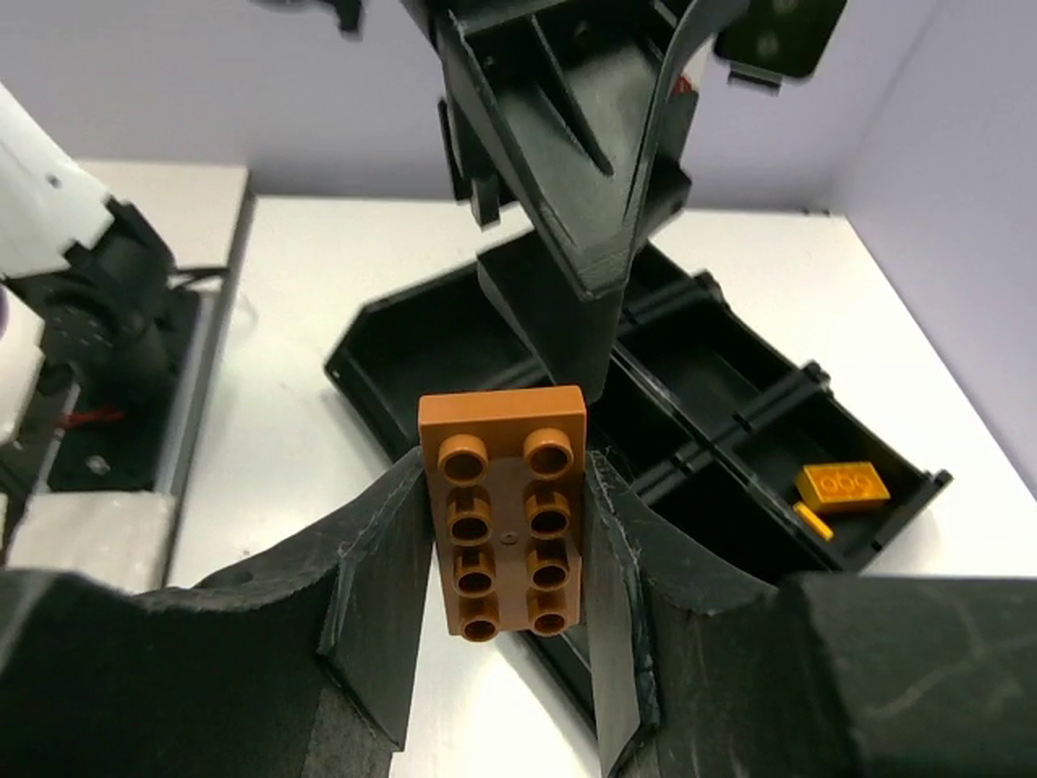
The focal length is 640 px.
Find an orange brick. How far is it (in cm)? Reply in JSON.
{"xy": [843, 483], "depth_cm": 50.9}
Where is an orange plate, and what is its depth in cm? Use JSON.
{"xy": [503, 559], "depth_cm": 14.2}
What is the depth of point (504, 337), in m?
0.58
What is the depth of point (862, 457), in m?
0.53
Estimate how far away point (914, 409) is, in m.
0.60
